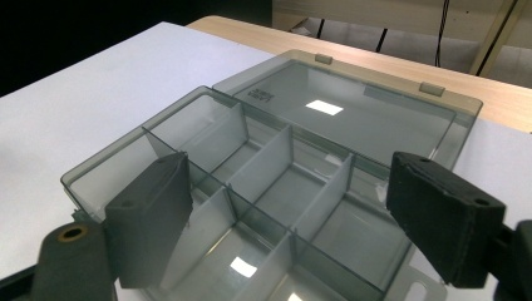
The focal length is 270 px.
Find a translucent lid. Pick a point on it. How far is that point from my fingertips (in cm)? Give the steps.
Where the fingertips would meet: at (287, 165), depth ≈ 11.2 cm
Translucent lid: at (383, 114), depth ≈ 24.4 cm
Ahead = object depth − fingertip depth = 24.4 − 11.2 = 13.2 cm
Right of the fingertips ≈ 9.7 cm
Down from the fingertips ≈ -3.8 cm
Total distance = √(ahead² + right² + down²) = √(13.2² + 9.7² + (-3.8)²) = 16.8 cm
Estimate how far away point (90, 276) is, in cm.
4.9
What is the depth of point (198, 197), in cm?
20.6
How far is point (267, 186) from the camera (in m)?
0.203
